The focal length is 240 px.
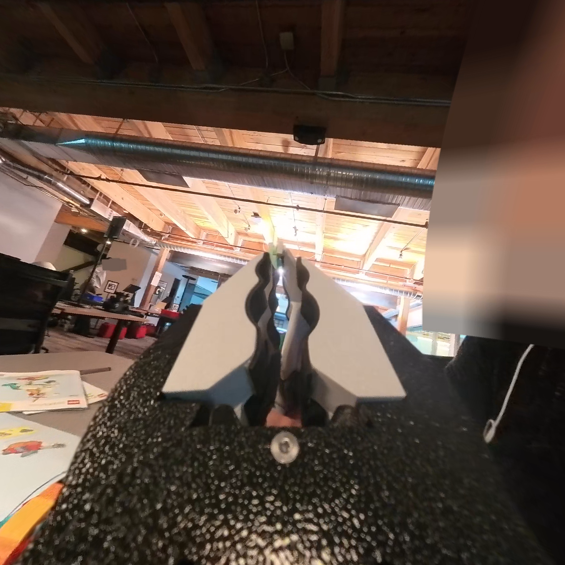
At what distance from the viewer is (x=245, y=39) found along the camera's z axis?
2.19 metres

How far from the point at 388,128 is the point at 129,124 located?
3.23m

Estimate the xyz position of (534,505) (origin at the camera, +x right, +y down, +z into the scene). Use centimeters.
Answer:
(16.4, 14.5, 15.4)

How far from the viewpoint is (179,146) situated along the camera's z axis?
9.079 feet

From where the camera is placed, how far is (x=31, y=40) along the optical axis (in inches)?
106.82

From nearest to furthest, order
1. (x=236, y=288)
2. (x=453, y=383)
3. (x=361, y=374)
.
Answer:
(x=361, y=374) < (x=236, y=288) < (x=453, y=383)

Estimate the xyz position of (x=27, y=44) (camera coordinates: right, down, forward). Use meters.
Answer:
(-2.993, -2.786, 2.779)

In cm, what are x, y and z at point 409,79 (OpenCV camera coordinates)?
(113.4, -181.6, 212.1)

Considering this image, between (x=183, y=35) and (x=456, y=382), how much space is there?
2997 mm

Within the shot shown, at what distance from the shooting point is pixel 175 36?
90.33 inches

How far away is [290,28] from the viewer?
6.690 feet

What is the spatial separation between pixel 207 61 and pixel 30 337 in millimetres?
2779

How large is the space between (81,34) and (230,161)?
1.78m

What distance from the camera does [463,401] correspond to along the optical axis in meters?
0.25

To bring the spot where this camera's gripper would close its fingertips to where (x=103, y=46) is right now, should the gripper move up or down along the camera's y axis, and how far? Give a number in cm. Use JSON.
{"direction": "up", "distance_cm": 247.9}

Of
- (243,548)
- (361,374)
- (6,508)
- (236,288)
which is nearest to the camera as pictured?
(243,548)

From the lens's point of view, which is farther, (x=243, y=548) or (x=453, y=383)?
(x=453, y=383)

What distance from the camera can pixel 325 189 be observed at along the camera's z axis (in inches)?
102.89

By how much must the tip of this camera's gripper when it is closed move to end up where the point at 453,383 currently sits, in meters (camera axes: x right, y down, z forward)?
(0.194, 0.130, 0.117)

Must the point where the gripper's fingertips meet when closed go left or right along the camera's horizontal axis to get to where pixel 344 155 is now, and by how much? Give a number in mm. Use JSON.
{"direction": "right", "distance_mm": 839}

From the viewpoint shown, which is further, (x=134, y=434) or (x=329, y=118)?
(x=329, y=118)

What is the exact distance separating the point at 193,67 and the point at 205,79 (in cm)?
12.8

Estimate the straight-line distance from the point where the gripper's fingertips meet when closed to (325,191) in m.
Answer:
2.73

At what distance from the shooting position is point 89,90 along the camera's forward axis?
2664mm

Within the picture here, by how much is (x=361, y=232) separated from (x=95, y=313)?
14.924 feet

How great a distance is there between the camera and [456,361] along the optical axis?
28.0 centimetres

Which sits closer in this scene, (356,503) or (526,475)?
(356,503)
